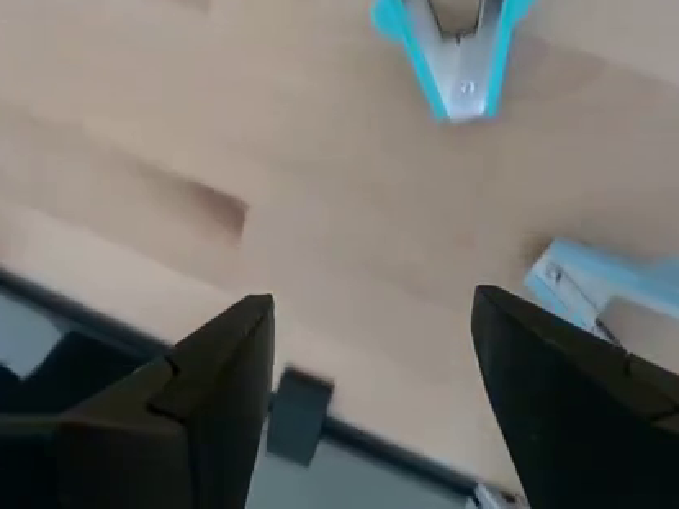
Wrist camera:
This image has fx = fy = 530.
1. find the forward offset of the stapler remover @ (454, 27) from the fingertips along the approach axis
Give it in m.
Approximately 0.089 metres.
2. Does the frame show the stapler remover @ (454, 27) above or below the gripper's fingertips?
Above.
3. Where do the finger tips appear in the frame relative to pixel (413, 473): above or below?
Above.
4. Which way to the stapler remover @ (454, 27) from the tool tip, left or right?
Right.
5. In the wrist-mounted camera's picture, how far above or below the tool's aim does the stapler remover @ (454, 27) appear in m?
0.053 metres up.
